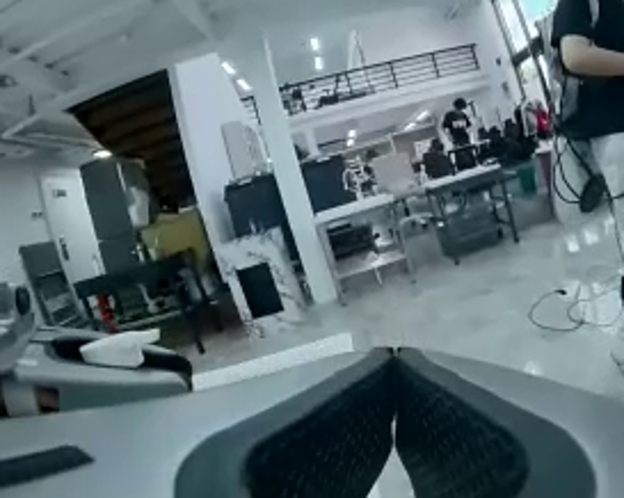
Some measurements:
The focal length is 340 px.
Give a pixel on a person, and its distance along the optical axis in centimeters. (x=620, y=131), 72 cm
